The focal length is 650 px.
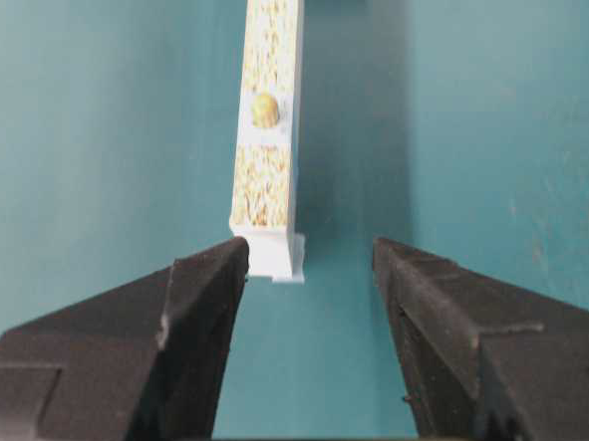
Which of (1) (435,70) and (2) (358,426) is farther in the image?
(1) (435,70)

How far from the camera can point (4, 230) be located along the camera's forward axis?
0.22 m

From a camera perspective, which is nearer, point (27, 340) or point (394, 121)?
point (27, 340)

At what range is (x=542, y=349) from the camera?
8.1 centimetres

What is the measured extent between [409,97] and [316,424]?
0.390ft

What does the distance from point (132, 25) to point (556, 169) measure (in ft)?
0.54

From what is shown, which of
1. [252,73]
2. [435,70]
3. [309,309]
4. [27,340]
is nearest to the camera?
[27,340]

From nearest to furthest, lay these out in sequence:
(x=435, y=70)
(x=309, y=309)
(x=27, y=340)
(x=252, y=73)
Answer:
(x=27, y=340)
(x=252, y=73)
(x=309, y=309)
(x=435, y=70)

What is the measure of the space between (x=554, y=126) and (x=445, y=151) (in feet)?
0.13

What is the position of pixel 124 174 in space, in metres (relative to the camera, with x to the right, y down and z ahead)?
(-0.059, -0.016, 0.225)

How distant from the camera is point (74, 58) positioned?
244mm

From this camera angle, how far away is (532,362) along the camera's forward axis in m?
0.08

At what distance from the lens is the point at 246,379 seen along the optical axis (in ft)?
0.66

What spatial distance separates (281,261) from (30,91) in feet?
0.40

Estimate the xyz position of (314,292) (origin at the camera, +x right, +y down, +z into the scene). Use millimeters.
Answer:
(6, 23, 209)

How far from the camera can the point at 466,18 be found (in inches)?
9.81

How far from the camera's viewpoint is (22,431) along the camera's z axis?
67 millimetres

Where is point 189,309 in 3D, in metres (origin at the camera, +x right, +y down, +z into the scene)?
(-0.016, 0.013, 0.096)

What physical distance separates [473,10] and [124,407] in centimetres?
22.5

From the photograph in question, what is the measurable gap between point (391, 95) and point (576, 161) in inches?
2.69

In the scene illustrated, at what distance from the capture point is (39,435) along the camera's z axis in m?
0.07

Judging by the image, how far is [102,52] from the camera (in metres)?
0.24

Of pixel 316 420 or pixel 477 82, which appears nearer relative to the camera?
pixel 316 420
